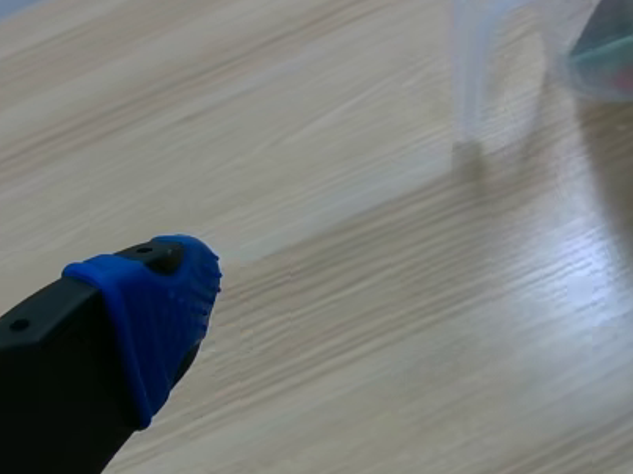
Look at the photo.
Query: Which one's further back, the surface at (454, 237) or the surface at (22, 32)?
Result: The surface at (22, 32).
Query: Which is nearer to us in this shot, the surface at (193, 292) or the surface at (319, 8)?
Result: The surface at (193, 292).
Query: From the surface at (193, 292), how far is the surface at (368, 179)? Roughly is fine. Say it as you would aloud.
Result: Twenty-four centimetres.
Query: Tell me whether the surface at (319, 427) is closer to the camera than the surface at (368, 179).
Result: Yes.
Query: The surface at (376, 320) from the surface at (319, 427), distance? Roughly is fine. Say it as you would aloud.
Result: Five centimetres.
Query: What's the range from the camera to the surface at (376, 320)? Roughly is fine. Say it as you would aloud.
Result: Twenty-nine centimetres.
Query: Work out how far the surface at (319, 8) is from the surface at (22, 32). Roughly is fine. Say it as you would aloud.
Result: Twenty-nine centimetres.
